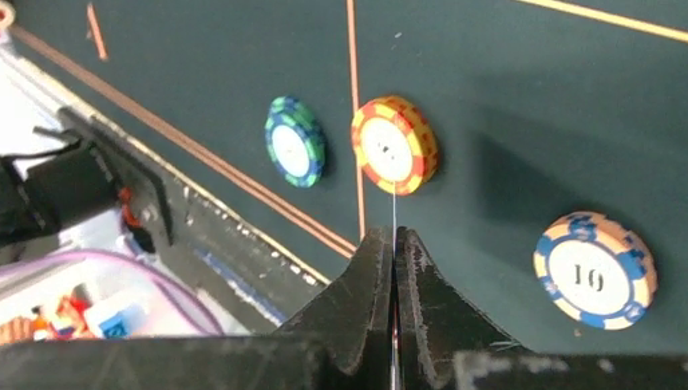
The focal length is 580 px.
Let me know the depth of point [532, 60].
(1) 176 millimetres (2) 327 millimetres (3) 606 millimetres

(1)

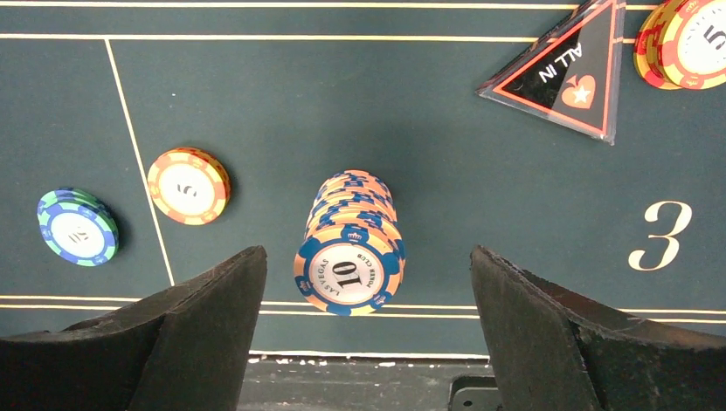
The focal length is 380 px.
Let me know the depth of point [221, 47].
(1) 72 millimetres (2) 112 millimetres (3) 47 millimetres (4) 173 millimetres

(4)

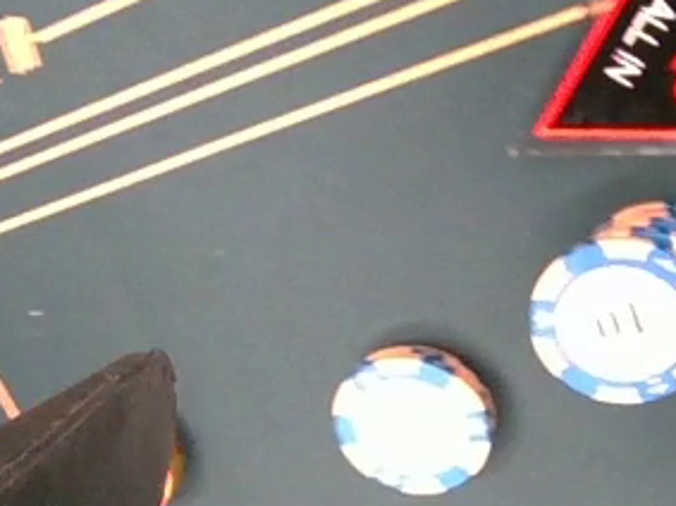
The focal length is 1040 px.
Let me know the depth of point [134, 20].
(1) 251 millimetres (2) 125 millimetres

(1)

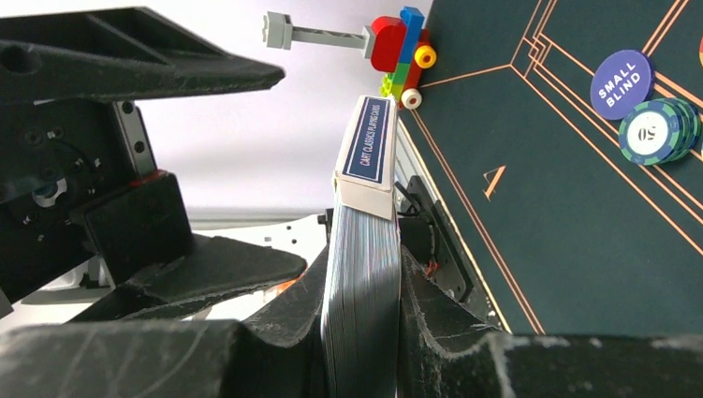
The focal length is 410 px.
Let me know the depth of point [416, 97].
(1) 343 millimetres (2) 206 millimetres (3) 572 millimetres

(3)

